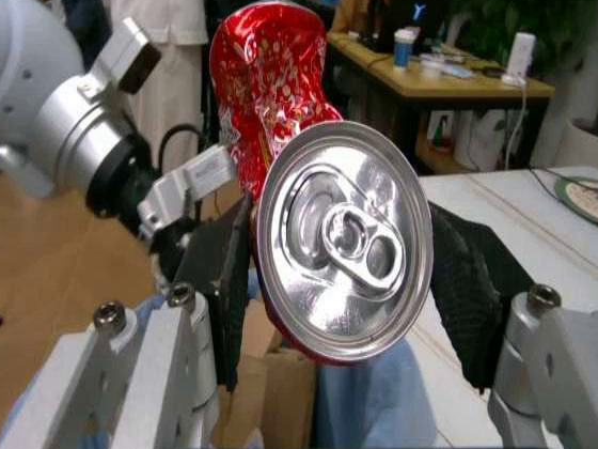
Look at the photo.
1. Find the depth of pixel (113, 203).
Approx. 0.30 metres.
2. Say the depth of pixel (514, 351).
Approx. 0.08 metres.
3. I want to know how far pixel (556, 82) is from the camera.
Approx. 2.62 metres.
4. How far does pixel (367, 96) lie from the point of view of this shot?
Approx. 2.12 metres.
